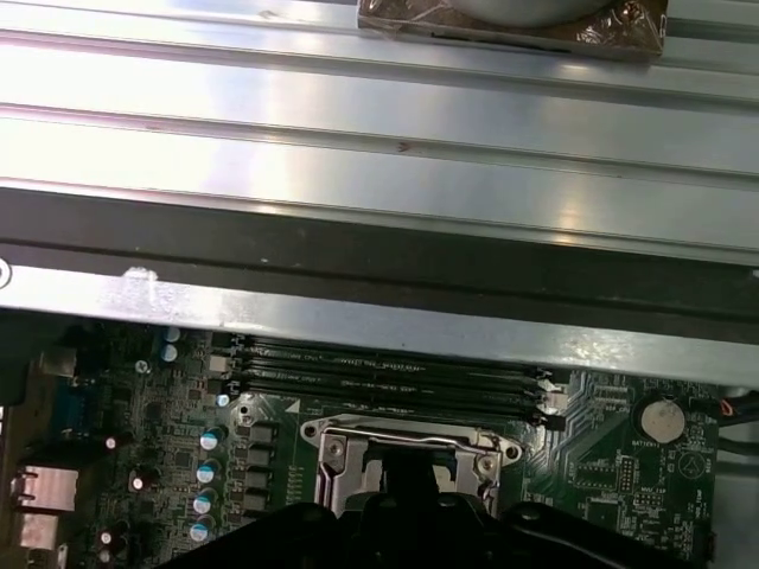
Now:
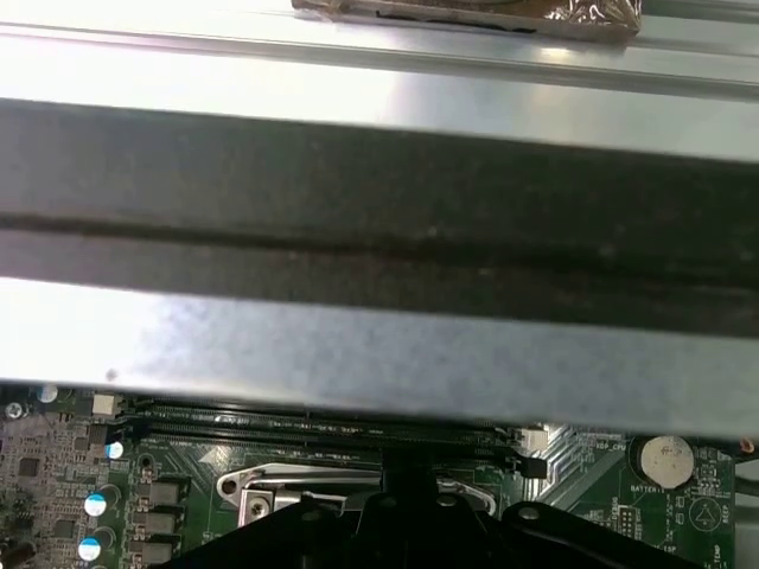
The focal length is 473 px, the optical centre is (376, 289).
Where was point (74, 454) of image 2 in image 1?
[187, 402]
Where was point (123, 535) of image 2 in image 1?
[227, 465]
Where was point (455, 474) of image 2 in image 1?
[491, 427]
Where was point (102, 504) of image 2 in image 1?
[214, 440]
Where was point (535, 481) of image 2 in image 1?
[555, 434]
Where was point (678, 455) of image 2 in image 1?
[673, 417]
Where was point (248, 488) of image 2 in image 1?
[326, 433]
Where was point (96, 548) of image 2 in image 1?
[210, 473]
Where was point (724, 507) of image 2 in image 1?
[707, 460]
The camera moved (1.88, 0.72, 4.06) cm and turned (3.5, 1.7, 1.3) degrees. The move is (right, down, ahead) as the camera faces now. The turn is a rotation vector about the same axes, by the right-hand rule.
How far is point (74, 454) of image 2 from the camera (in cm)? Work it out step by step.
In image 1: (187, 402)
Lens distortion: small
With the camera's turn undone = (187, 402) rotated by (-3.5, -1.7, -1.3) degrees = (170, 439)
Shift in x = 170 - 74 = 96 px
Pixels from centre = 170 - 376 = -206 px
Depth = (focal length × move right - pixels from centre × move ahead) / shift = (473 × 1.88 - (-206) × 4.06) / 96 = (889.24 - (-836.36)) / 96 = 1725.6 / 96 = 18.0 cm
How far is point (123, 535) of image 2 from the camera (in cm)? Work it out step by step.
In image 1: (227, 465)
Lens distortion: small
With the camera's turn undone = (227, 465) rotated by (-3.5, -1.7, -1.3) degrees = (212, 504)
Shift in x = 212 - 123 = 89 px
Pixels from centre = 212 - 376 = -164 px
Depth = (focal length × move right - pixels from centre × move ahead) / shift = (473 × 1.88 - (-164) × 4.06) / 89 = (889.24 - (-665.84)) / 89 = 1555.08 / 89 = 17.5 cm
